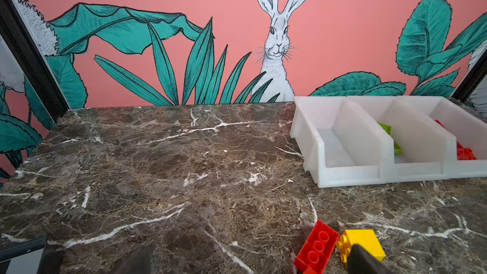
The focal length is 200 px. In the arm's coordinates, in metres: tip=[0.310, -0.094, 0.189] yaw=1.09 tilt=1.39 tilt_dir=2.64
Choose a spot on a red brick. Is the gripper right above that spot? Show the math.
Red brick: pixel (317, 248)
Where the gripper would land: below the image
Gap right in the image ≈ 0.103 m
Gap up in the image ≈ 0.084 m
Image right, in the arm's axes = (cos(yaw), sin(yaw)) = (cos(1.09), sin(1.09)) = (0.462, 0.887)
Image up, in the arm's axes = (-sin(yaw), cos(yaw)) = (-0.887, 0.462)
Move = gap right · image right + gap up · image up = 0.103 · (0.462, 0.887) + 0.084 · (-0.887, 0.462) = (-0.027, 0.130) m
New position = tip + move = (0.310, -0.094) + (-0.027, 0.130) = (0.283, 0.036) m
Distance to move = √((-0.027)² + 0.130²) = 0.133 m
Lined up (within 0.02 m)? 0.133 ≥ 0.02, so no
